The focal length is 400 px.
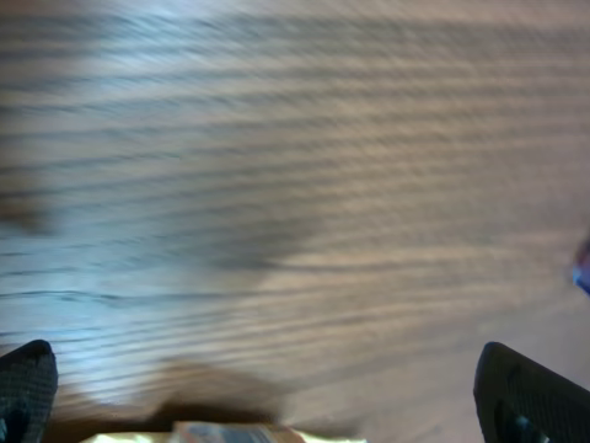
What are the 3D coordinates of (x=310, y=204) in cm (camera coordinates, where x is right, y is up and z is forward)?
(0.5, 0.6, 14.9)

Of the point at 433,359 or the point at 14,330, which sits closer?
the point at 14,330

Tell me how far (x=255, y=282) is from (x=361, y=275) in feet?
0.177

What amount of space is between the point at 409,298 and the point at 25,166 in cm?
18.0

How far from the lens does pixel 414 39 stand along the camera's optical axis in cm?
13.8

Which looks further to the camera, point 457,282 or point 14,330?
point 457,282

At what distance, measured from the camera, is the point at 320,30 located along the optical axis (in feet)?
0.393

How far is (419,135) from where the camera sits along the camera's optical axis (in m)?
0.160

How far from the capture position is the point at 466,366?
28.5 cm

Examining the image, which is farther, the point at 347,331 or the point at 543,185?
the point at 543,185

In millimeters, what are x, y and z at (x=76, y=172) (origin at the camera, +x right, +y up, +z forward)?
(-60, 13, 104)

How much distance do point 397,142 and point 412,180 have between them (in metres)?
0.022

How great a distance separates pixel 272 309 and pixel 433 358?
0.461 ft

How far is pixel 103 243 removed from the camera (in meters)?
0.117

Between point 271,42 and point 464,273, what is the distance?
0.552 feet

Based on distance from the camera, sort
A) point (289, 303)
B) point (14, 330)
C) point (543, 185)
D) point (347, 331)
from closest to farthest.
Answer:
point (14, 330)
point (289, 303)
point (347, 331)
point (543, 185)

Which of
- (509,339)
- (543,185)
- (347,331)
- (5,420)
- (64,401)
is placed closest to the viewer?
(5,420)

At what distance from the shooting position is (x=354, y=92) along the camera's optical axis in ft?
0.447

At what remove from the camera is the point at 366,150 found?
0.494 feet

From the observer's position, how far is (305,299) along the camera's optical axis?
172 millimetres

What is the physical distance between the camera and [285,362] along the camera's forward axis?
18.7 centimetres

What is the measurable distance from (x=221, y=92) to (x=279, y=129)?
0.023 metres

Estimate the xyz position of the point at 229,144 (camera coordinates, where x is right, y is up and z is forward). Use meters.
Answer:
(-0.021, 0.024, 0.122)
